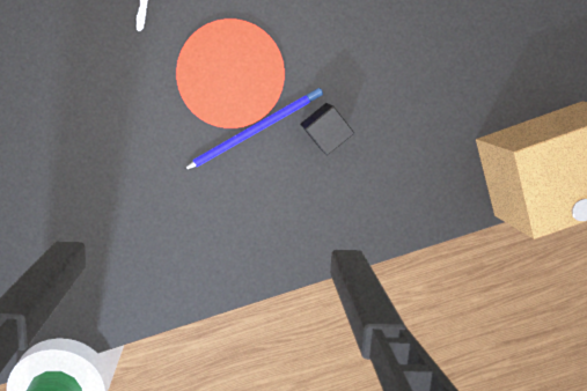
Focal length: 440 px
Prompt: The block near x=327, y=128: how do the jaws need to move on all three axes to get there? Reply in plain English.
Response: It needs 8.0 cm to the right, 0.7 cm up and 21.6 cm forward.

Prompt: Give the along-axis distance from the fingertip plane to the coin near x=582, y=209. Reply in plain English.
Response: The coin near x=582, y=209: 19.5 cm.

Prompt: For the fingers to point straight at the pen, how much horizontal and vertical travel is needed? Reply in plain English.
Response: The offset is 2.3 cm to the right and 0.5 cm up.

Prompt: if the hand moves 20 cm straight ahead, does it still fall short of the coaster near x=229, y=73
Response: yes

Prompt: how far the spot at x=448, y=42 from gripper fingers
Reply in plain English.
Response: The spot at x=448, y=42 is 32.2 cm away.

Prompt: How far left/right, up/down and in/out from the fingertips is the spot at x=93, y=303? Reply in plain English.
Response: The fingertips need to go 13.0 cm to the left, 16.3 cm down and 23.5 cm forward.

